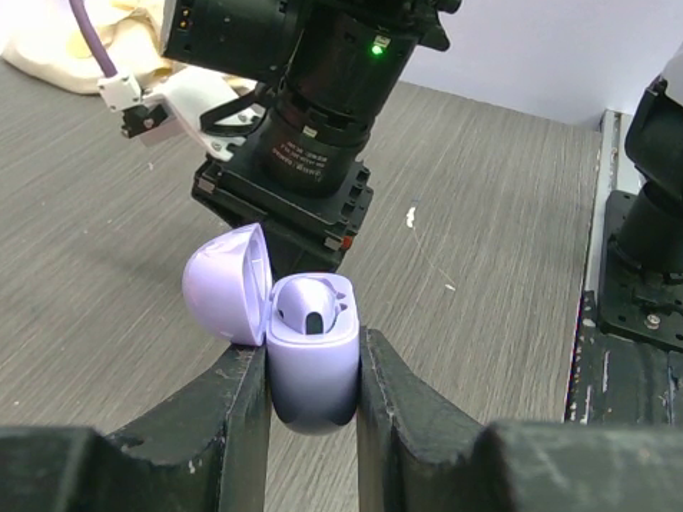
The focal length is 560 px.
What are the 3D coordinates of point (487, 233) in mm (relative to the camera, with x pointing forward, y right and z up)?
(496, 127, 19)

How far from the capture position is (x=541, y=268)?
0.466 m

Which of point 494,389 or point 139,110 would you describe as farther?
point 494,389

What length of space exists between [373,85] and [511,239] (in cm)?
26.3

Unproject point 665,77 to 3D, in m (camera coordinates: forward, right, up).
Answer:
(0.394, 0.221, 0.122)

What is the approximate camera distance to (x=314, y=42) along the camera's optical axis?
0.265m

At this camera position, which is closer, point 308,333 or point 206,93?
point 308,333

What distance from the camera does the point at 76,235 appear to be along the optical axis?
17.22 inches

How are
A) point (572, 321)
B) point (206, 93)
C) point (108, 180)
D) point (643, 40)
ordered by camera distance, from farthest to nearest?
point (643, 40) → point (108, 180) → point (572, 321) → point (206, 93)

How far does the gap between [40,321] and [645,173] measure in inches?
17.48

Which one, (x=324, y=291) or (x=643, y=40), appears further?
(x=643, y=40)

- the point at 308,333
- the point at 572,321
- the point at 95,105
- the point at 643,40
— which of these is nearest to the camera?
the point at 308,333

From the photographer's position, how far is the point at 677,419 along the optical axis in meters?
0.359

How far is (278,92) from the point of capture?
0.968 feet

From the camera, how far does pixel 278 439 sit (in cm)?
32.0

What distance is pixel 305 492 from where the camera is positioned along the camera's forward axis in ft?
0.977

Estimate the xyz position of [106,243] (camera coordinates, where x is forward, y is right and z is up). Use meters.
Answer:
(0.434, -0.185, 0.010)

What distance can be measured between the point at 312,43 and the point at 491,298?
0.814ft

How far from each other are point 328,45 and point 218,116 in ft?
0.285

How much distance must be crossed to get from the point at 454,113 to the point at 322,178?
405mm

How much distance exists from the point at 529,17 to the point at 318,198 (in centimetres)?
50.3

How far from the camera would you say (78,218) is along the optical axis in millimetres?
453

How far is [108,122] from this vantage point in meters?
0.576
